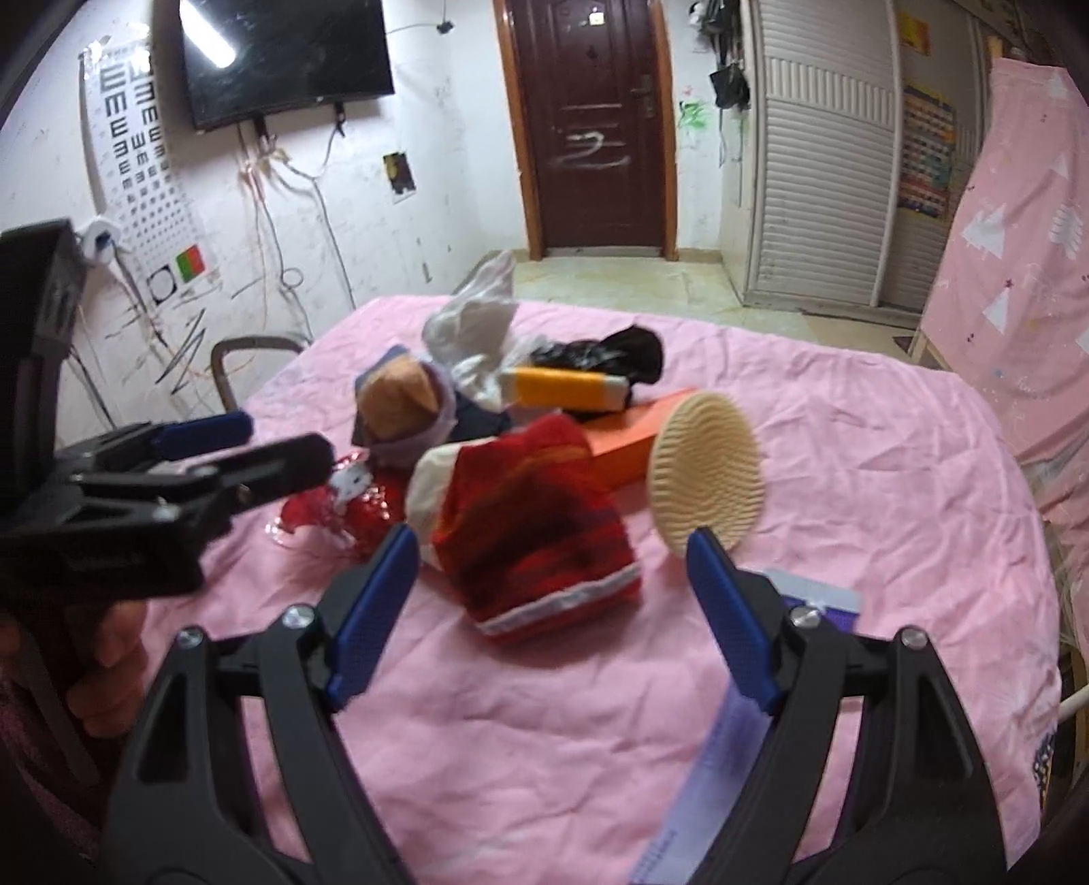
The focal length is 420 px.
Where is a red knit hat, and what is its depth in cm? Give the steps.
Position in the image: (531, 518)
Opposite edges: (490, 441), (563, 625)
Span in the image = √((563 − 490)² + (625 − 441)²) = 198 px
Actual span ≈ 6.8 cm
Depth = focal length × actual span / span in the image = 420 × 6.8 / 198 = 14.4 cm
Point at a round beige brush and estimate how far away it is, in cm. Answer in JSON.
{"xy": [708, 470], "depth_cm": 15.9}
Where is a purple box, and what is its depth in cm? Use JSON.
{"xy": [722, 749], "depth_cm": 8.6}
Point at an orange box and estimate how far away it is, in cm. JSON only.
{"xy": [627, 436], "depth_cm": 18.1}
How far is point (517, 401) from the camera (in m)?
0.192
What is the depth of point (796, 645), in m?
0.064
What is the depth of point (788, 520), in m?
0.163
